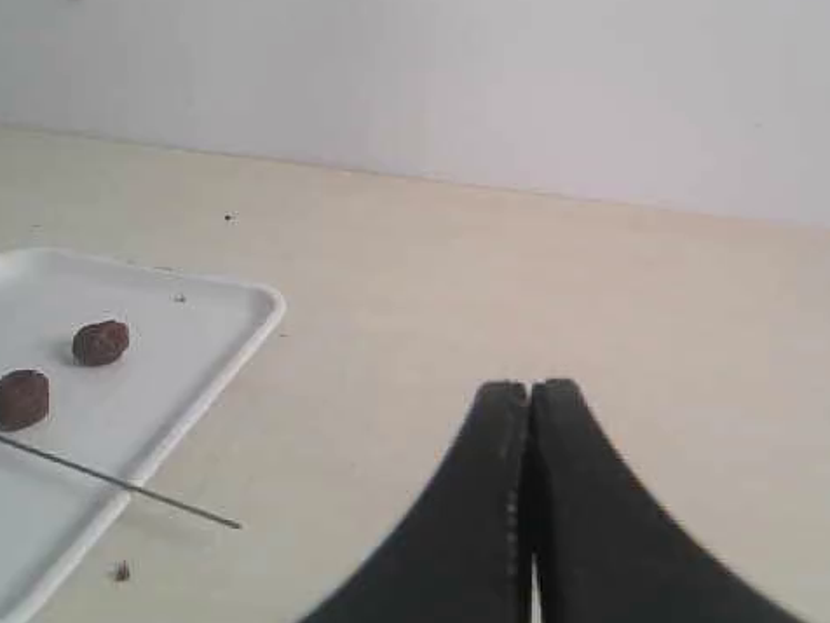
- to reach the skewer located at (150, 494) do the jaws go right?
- No.
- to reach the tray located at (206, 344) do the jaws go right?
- No.
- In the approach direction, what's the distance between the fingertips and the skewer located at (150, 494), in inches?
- Approximately 8.2 in.
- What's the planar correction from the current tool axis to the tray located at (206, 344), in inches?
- Left 6.6 in, then down 6.5 in.
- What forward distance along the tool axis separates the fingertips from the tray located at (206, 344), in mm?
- Approximately 319 mm.
